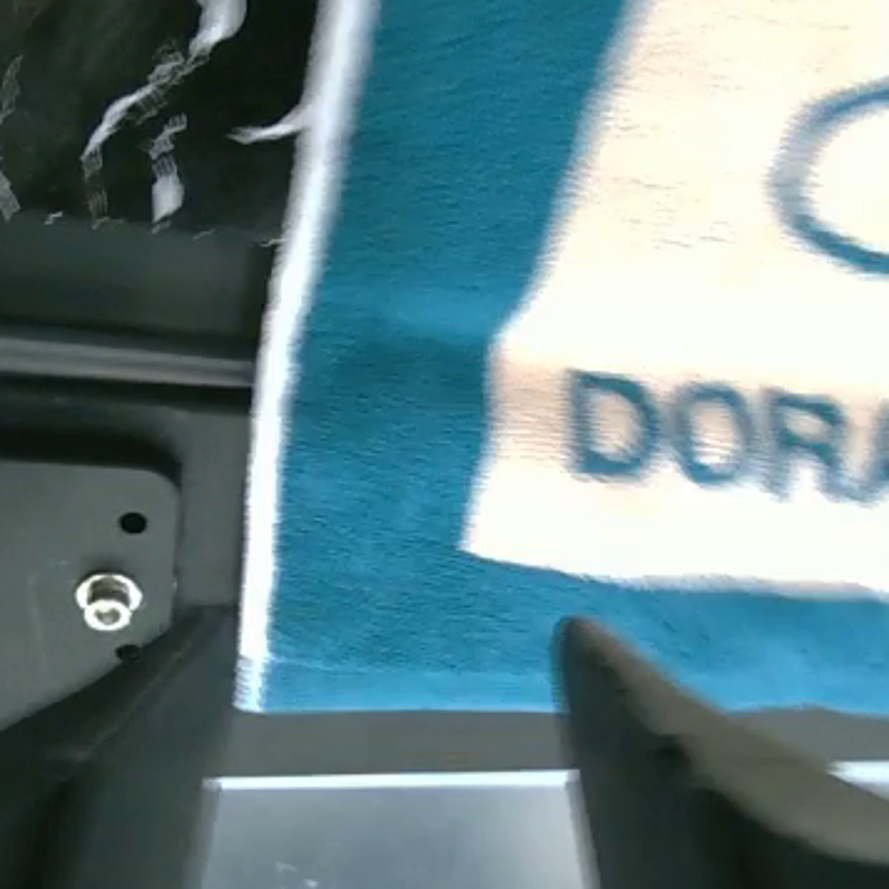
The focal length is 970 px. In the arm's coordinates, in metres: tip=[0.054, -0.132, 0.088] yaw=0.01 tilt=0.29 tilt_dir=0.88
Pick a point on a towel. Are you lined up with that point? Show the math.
Towel: pixel (735, 305)
Going straight down, the gripper lands at: (330, 390)
Error right in the picture ≈ 0.092 m
Error up in the picture ≈ 0.012 m
Picture right, in the arm's axes = (cos(yaw), sin(yaw)) = (cos(0.01), sin(0.01)) = (1.000, 0.010)
Picture up, in the arm's axes = (-sin(yaw), cos(yaw)) = (-0.010, 1.000)
Move = error right × picture right + error up × picture up = 0.092 × (1.000, 0.010) + 0.012 × (-0.010, 1.000) = (0.092, 0.013) m
New position = tip + move = (0.054, -0.132) + (0.092, 0.013) = (0.146, -0.119) m
Length of the move = √(0.092² + 0.013²) = 0.093 m
Lined up (within 0.02 m)? 0.093 ≥ 0.02, so no
